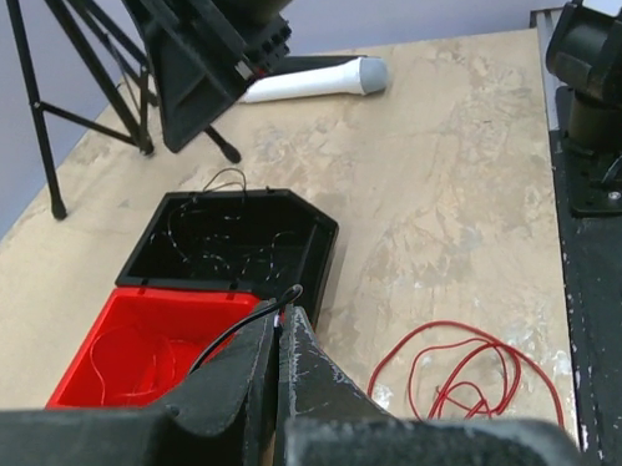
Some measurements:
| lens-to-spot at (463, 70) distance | 65.8cm |
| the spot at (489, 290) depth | 42.8cm |
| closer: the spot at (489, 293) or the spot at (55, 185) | the spot at (489, 293) |
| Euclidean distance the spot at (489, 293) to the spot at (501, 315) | 2.4cm |
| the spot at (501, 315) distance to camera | 41.0cm |
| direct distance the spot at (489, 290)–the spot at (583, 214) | 11.8cm |
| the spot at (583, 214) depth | 44.7cm |
